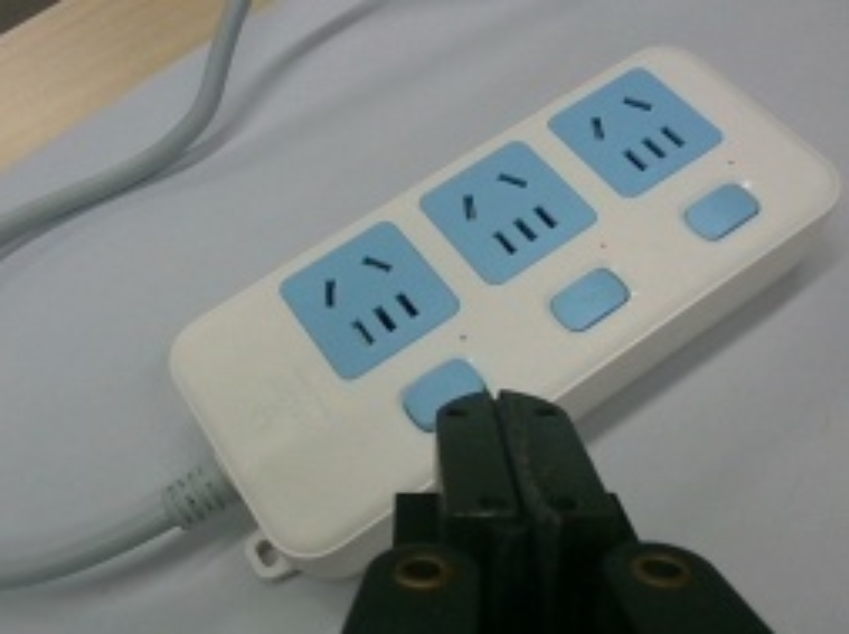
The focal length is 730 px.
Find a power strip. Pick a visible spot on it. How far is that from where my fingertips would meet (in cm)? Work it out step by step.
Where the fingertips would meet: at (498, 451), depth ≈ 11.4 cm
Power strip: at (515, 286), depth ≈ 17.7 cm
Forward = object depth - fingertip depth = 17.7 - 11.4 = 6.3 cm
Right of the fingertips ≈ 0.9 cm
Down from the fingertips ≈ -3.6 cm
Distance = sqrt(forward^2 + right^2 + down^2) = sqrt(6.3^2 + 0.9^2 + (-3.6)^2) = 7.3 cm
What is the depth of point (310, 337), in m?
0.177
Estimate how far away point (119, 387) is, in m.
0.211
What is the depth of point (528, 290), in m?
0.177
